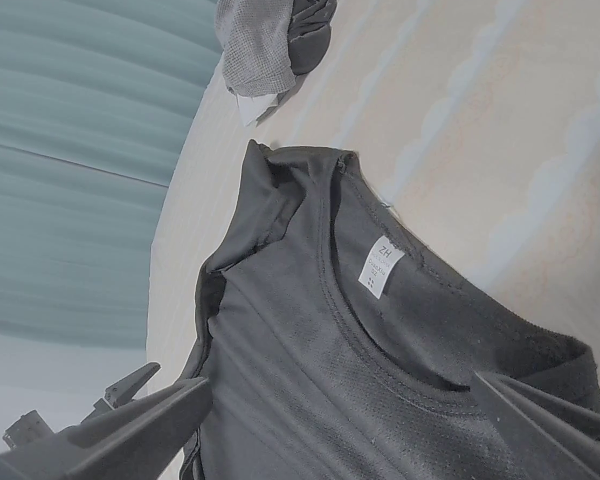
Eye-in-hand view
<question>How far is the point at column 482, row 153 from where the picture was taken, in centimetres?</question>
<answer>Estimated at 11.4 cm.</answer>
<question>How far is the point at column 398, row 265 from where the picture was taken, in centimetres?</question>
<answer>It's about 14.3 cm away.</answer>
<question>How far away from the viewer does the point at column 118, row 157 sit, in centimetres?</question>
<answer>135.2 cm from the camera.</answer>
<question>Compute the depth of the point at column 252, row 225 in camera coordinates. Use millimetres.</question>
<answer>264 mm or so.</answer>
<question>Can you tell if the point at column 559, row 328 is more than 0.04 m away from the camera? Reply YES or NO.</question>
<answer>YES</answer>
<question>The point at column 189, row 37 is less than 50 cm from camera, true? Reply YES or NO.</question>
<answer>NO</answer>
